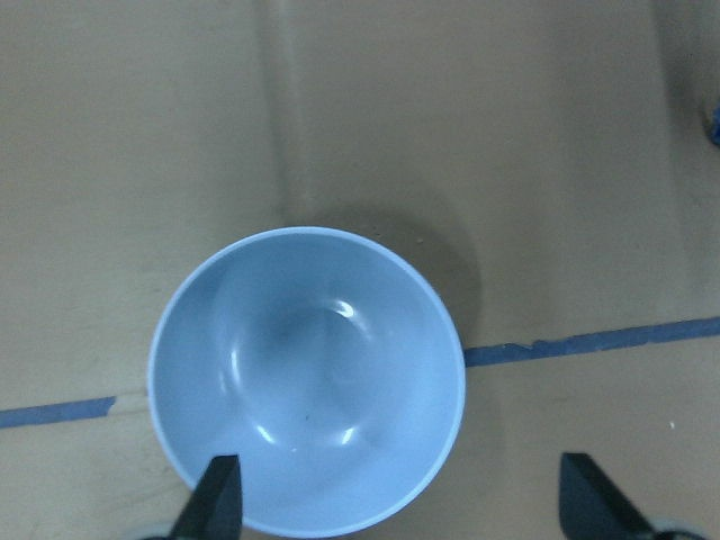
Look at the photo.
Prompt: Depth reading at point 9,315?
Response: 0.273 meters.

Prompt: In this photo, does point 512,23 lie less than 0.1 meters from the point the shot was taken from?
Response: No.

Prompt: Compute the depth of point 624,442 in camera coordinates.
Response: 0.280 meters.

Prompt: How much distance separates the camera from point 149,174?
Response: 0.269 meters.

Prompt: Checking: how far is point 38,246 from my camera right now?
Response: 0.271 meters.

